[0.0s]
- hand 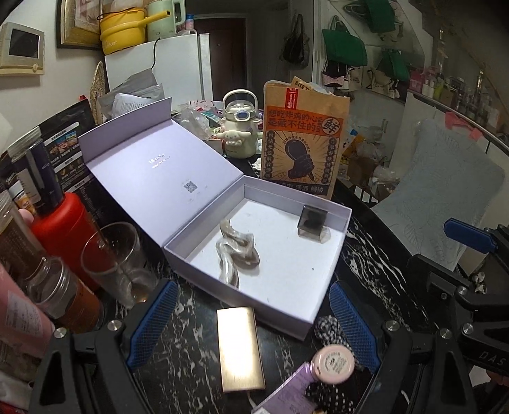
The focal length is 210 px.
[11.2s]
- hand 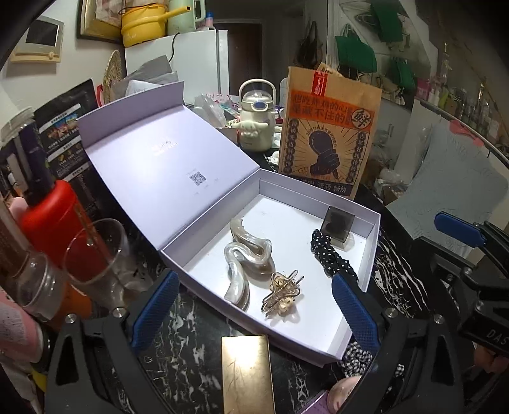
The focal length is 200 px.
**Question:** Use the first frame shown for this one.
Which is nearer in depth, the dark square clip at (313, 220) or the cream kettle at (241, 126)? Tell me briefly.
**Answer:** Should be the dark square clip.

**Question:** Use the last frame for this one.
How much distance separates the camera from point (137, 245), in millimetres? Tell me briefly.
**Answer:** I'd say 279 millimetres.

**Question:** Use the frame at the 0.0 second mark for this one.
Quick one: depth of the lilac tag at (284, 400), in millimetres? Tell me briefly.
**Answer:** It's roughly 154 millimetres from the lens.

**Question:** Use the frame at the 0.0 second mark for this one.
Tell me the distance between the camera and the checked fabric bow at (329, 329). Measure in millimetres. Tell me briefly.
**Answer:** 213 millimetres from the camera.

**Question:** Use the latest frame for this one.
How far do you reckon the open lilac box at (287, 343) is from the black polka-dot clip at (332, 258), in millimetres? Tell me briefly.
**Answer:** My estimate is 128 millimetres.

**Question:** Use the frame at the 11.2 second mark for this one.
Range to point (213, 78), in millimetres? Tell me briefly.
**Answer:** 766 millimetres from the camera.

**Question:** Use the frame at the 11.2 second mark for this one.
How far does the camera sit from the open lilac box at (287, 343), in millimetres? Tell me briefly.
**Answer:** The depth is 152 millimetres.

